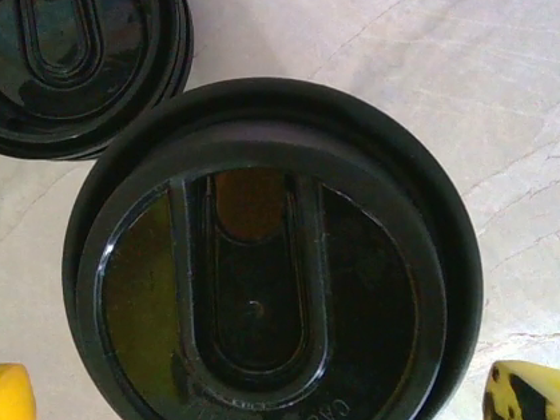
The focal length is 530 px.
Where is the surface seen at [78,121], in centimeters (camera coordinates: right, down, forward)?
(-7.0, -3.1, 17.7)

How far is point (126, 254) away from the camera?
101 mm

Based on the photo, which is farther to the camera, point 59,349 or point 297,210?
point 59,349

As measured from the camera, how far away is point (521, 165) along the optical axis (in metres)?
0.209

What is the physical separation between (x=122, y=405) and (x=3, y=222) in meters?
0.154

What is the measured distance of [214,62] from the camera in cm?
21.1

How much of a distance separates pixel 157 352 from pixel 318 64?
0.139 m

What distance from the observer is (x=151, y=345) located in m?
0.106

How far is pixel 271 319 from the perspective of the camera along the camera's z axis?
4.00 inches

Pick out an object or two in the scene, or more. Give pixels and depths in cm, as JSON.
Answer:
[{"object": "lidded takeout coffee", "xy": [269, 285], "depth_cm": 10.0}]

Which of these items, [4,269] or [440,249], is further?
[4,269]

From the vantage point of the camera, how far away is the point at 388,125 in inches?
3.91

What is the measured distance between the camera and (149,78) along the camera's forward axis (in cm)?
16.8

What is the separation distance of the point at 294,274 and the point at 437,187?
1.24 inches

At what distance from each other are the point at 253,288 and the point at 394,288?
0.086 feet

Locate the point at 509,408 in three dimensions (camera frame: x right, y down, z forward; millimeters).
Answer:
(37, 32, 88)

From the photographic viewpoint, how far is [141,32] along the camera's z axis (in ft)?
0.576

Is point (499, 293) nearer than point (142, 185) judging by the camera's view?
No
